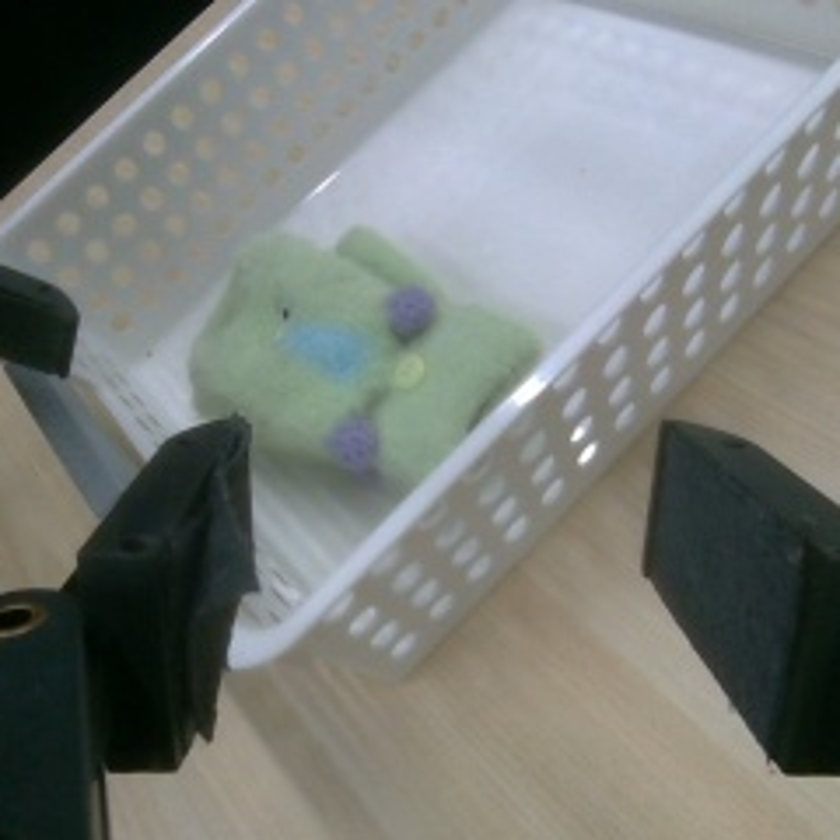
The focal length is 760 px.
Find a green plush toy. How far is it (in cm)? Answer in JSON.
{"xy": [358, 365], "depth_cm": 23.4}
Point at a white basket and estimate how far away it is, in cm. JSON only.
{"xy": [607, 152], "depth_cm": 29.2}
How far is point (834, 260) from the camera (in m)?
0.24
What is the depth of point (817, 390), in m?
0.22
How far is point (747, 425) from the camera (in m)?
0.22
